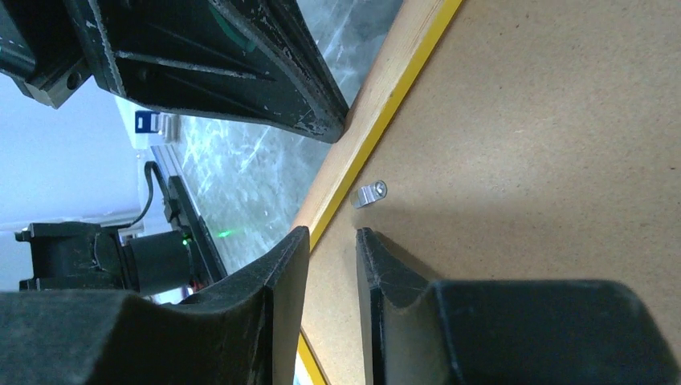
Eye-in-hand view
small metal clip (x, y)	(369,193)
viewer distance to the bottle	Not found.
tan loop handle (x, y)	No tan loop handle visible.
